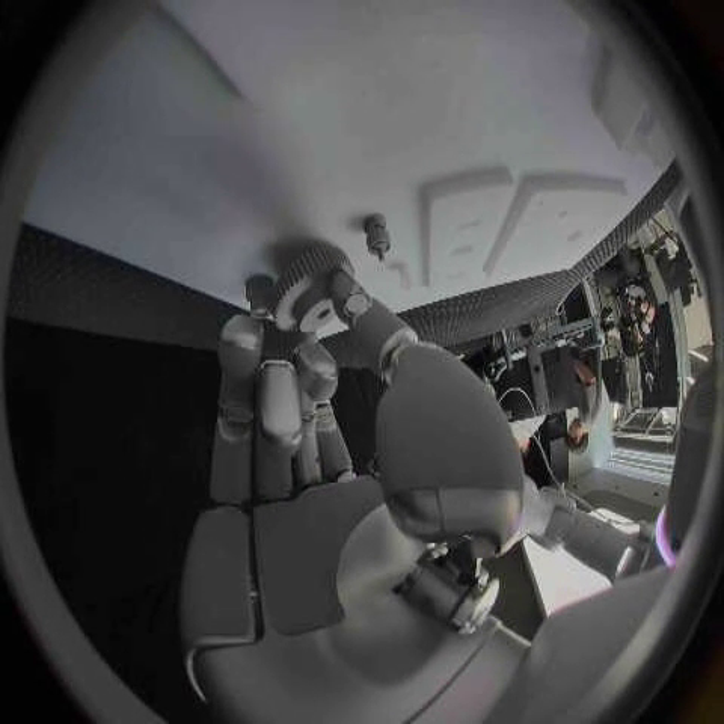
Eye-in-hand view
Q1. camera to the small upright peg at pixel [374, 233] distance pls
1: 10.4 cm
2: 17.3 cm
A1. 1: 10.4 cm

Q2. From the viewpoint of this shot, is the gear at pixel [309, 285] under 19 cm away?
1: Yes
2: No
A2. 1: Yes

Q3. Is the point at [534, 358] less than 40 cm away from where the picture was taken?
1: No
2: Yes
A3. 1: No

